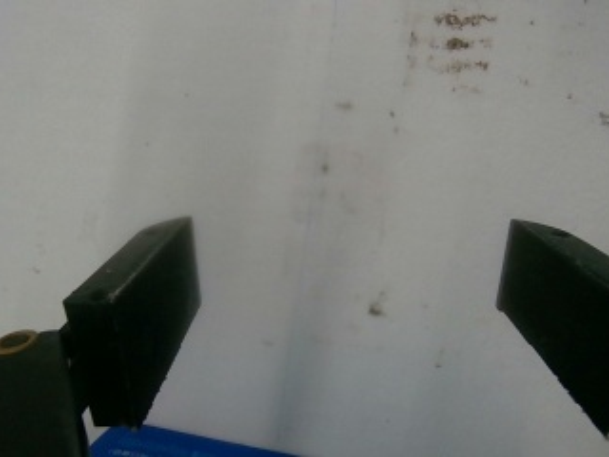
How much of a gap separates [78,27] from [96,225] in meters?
0.100

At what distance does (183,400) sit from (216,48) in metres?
0.182

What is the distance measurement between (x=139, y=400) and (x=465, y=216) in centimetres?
17.1

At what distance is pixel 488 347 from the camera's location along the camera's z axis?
20.5 cm

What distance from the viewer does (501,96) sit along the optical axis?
19.6 cm

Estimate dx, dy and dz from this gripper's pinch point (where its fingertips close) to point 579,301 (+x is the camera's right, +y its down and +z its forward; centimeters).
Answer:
(4.1, 0.6, -3.7)

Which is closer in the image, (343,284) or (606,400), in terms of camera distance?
(606,400)

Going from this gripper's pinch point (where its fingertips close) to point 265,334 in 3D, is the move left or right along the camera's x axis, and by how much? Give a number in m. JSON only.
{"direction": "left", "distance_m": 0.031}

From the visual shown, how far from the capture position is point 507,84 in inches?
7.70

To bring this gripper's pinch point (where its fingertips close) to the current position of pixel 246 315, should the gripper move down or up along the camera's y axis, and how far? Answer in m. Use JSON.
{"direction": "down", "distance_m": 0.037}

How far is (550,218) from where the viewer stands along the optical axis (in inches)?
7.83

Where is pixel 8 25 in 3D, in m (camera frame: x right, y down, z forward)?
(-0.150, -0.103, 0.209)

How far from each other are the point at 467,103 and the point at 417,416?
6.23 inches

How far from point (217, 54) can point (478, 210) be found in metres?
0.149

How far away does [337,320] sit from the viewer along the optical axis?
0.209 meters

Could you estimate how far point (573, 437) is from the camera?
0.676ft

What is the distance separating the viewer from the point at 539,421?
0.207m

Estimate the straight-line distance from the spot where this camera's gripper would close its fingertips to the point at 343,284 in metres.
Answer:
0.097

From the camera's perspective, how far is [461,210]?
20.1cm

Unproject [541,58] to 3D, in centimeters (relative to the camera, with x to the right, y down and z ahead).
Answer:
(11.3, -8.1, 19.4)

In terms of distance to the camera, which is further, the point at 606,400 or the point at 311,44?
the point at 311,44

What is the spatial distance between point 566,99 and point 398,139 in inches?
3.20

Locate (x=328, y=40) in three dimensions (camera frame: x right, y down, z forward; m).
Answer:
(0.012, -0.091, 0.200)

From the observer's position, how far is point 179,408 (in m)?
0.219

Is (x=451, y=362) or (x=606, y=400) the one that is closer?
(x=606, y=400)
